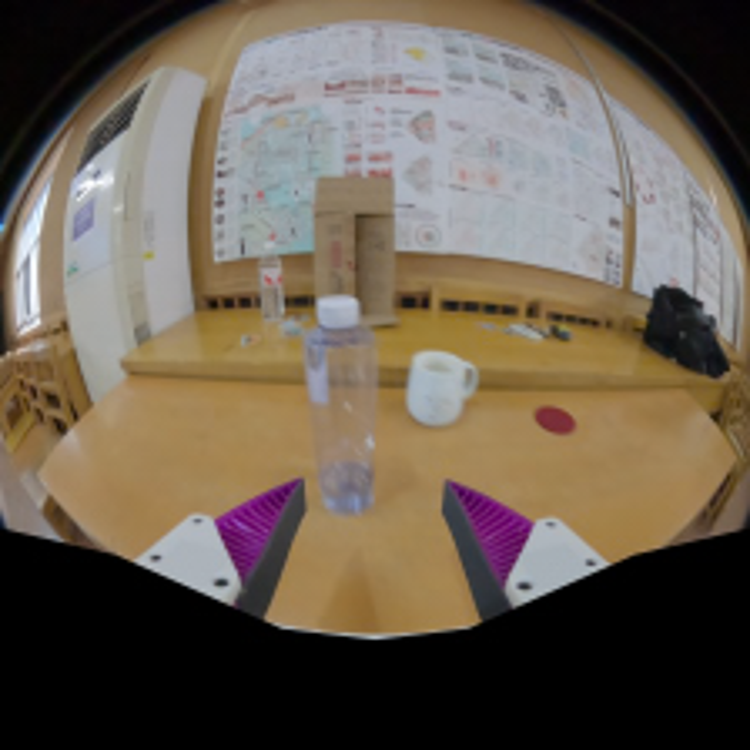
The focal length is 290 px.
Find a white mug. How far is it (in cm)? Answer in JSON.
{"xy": [440, 386], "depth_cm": 42.5}
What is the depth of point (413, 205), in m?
0.831
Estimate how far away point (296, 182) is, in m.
0.806
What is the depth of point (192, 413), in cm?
46.5
